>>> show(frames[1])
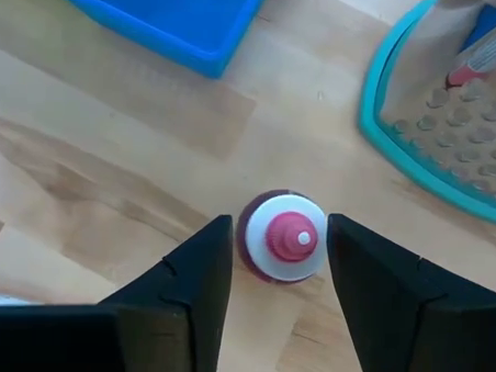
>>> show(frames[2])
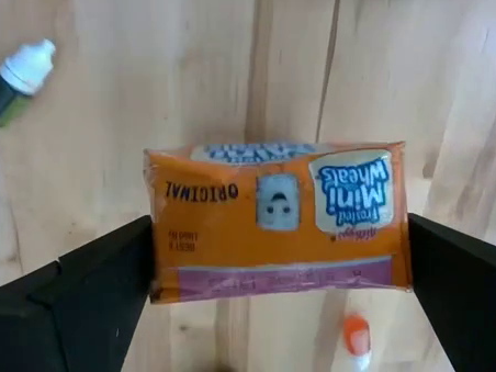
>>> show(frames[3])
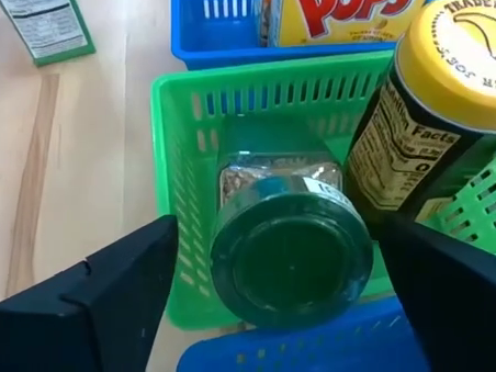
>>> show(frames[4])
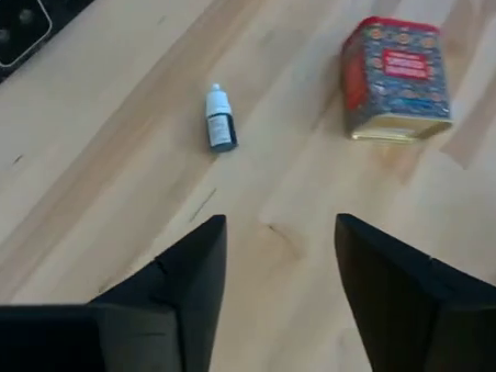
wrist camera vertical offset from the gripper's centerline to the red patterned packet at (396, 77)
Up 3.0 cm.
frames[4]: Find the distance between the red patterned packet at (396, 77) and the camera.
Roughly 25.2 cm.
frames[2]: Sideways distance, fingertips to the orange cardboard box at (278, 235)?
Left 0.5 cm.
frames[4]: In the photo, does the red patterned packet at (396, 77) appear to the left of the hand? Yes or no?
No.
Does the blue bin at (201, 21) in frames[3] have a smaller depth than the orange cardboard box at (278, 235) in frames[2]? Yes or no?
No.
